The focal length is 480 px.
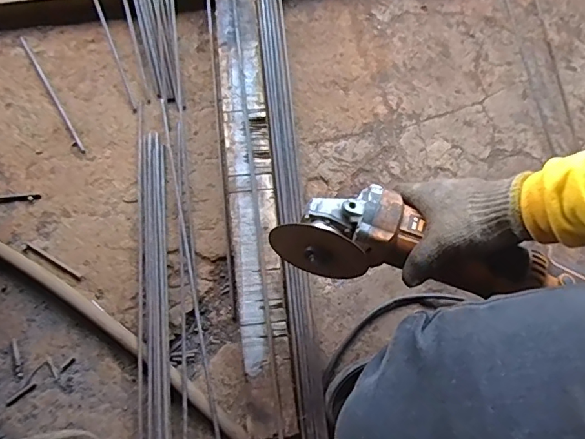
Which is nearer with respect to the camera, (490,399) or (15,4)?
(490,399)

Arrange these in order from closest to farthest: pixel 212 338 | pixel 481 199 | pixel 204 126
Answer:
pixel 481 199 → pixel 212 338 → pixel 204 126

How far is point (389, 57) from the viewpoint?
2.350 feet

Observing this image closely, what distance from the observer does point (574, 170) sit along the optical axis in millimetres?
383

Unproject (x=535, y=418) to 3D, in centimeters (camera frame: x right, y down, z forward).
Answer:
(8.7, 7.2, 17.4)

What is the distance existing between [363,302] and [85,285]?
1.205 ft

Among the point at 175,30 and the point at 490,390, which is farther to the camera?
the point at 175,30

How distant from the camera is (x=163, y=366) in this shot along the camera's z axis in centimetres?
59.8

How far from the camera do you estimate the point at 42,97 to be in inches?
28.26

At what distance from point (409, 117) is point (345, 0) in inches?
8.50

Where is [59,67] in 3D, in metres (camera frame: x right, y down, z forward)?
(-0.353, -0.230, 0.730)

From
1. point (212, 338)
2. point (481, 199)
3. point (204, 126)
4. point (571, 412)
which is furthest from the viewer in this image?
point (204, 126)

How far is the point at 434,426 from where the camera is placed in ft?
0.61

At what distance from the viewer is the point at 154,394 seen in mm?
583

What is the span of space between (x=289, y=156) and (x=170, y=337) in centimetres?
28.3

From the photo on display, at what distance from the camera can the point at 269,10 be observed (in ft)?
2.31

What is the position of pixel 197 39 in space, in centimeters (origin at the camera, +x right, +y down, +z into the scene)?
(-14.4, -27.5, 73.6)

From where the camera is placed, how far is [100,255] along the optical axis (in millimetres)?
651

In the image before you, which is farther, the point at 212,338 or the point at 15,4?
the point at 15,4

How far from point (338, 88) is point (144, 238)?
348mm

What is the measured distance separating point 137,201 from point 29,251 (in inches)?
6.21

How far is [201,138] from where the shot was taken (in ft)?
2.27

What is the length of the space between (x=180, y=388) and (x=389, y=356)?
0.42 meters
